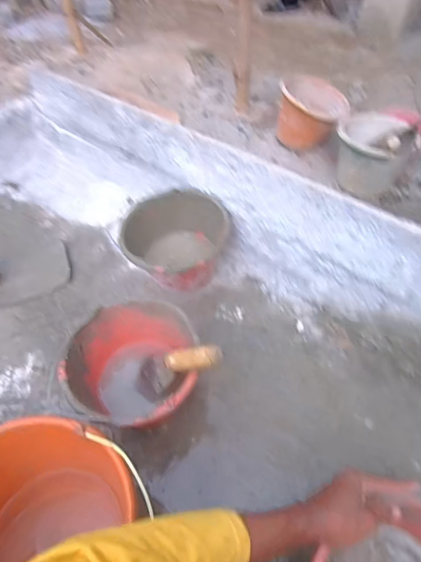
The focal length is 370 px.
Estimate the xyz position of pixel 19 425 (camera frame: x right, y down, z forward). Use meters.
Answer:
(-0.280, 0.212, 0.539)

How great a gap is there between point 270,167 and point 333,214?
0.536 ft

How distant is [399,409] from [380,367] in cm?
8.7

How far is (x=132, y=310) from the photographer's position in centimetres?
76.2

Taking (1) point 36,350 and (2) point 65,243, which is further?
(2) point 65,243

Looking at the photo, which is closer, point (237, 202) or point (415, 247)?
point (415, 247)

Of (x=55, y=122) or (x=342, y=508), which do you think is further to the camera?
(x=55, y=122)

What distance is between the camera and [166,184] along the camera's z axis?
39.45 inches

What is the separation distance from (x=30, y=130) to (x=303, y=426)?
4.219 feet

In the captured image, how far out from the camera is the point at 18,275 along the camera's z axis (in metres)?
1.013

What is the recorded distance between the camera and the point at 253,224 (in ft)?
2.861

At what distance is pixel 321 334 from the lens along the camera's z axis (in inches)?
32.45

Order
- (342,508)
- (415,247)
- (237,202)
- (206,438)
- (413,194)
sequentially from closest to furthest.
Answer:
1. (342,508)
2. (415,247)
3. (206,438)
4. (237,202)
5. (413,194)

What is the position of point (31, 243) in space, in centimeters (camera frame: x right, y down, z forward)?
(-52.7, -11.0, 108.3)

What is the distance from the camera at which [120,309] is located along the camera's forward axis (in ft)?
2.455

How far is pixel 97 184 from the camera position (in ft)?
4.099

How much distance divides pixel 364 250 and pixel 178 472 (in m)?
0.535

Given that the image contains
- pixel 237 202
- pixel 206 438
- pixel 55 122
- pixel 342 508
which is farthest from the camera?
pixel 55 122

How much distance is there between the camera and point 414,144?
4.180 feet

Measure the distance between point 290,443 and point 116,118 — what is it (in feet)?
3.031

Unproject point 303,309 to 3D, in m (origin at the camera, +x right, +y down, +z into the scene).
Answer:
(0.219, 0.067, 0.870)

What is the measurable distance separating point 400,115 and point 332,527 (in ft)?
6.094

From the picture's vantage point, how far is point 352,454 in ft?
2.207
